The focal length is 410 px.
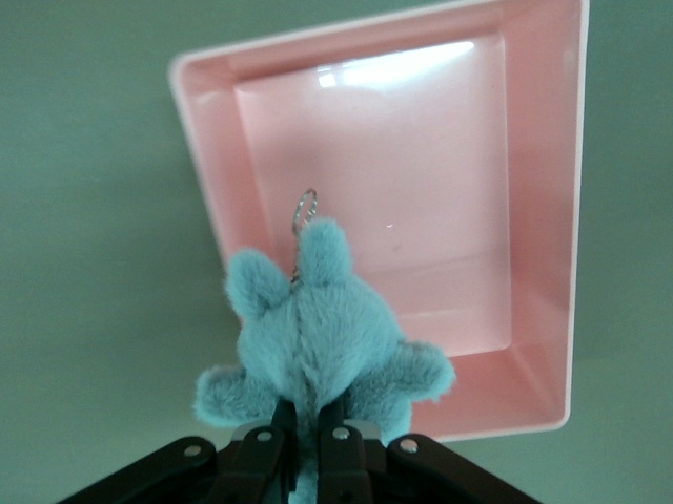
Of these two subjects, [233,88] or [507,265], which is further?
[507,265]

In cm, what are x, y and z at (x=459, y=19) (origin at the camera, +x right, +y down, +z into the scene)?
(7.9, -15.4, 26.4)

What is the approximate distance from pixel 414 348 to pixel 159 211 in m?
0.297

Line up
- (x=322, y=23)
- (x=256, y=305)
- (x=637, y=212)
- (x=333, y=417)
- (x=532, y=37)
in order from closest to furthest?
(x=333, y=417) → (x=256, y=305) → (x=532, y=37) → (x=322, y=23) → (x=637, y=212)

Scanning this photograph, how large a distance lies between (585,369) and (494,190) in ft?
0.745

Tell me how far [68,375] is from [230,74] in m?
0.372

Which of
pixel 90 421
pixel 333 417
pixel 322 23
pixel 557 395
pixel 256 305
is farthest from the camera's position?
pixel 90 421

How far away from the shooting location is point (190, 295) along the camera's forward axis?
1.319ft

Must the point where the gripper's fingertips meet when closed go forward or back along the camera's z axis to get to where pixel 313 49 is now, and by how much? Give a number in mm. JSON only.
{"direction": "forward", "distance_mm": 109}

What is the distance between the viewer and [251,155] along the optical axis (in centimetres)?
35.0

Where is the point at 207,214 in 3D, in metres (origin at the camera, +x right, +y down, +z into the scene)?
(-0.120, -0.036, 0.371)

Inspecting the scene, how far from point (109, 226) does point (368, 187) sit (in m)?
0.243

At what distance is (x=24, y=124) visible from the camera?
0.344m

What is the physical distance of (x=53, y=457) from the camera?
48.8 cm

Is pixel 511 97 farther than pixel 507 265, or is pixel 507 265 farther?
pixel 507 265

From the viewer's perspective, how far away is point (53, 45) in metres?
0.321

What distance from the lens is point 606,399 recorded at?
439mm

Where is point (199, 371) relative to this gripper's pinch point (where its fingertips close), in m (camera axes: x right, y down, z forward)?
(-0.139, 0.067, 0.271)

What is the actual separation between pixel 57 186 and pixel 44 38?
0.395 feet

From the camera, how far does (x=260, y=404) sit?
14.2cm

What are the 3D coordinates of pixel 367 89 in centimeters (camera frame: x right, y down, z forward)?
(2.3, -13.3, 32.8)

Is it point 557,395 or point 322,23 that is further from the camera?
point 557,395

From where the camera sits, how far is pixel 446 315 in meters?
0.404

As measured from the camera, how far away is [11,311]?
41.3cm

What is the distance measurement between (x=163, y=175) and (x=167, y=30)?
11.6 centimetres

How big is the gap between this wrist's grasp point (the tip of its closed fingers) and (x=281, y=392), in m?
0.032

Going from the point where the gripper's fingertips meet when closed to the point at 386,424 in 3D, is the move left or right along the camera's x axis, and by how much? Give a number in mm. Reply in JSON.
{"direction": "right", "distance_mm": 27}
